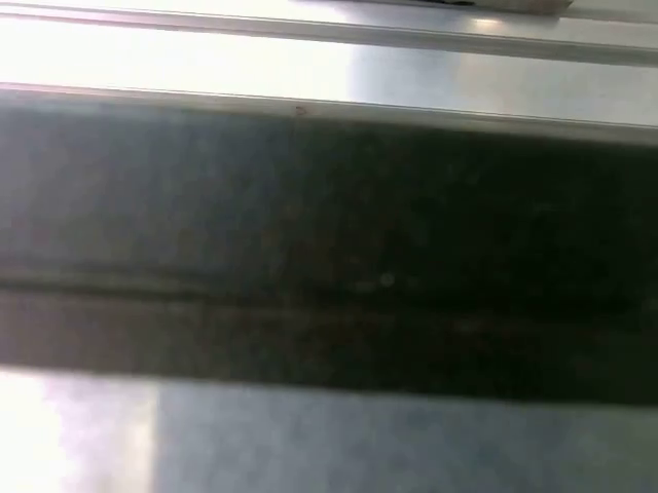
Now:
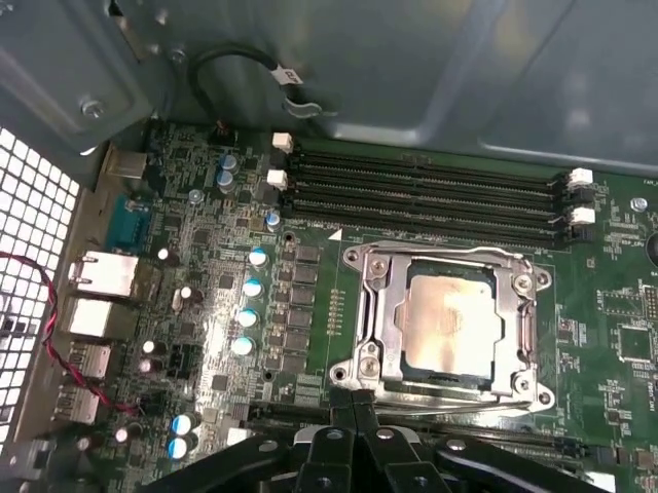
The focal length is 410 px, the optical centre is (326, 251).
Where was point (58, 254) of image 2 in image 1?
out of view
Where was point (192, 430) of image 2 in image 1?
out of view
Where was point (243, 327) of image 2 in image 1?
out of view
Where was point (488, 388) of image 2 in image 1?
out of view
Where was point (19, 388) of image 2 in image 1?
out of view
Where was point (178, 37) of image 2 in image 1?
out of view
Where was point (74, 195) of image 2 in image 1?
out of view
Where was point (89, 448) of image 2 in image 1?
out of view
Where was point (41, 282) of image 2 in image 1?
out of view
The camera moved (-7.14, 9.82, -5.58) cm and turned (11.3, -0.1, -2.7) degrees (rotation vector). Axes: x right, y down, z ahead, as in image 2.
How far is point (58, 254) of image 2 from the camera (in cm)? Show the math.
Same point in image 1: out of view, so can't triangulate
Depth by eye: about 15.8 cm
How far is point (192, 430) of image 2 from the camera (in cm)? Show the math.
Same point in image 1: out of view, so can't triangulate
Depth by eye: about 17.8 cm
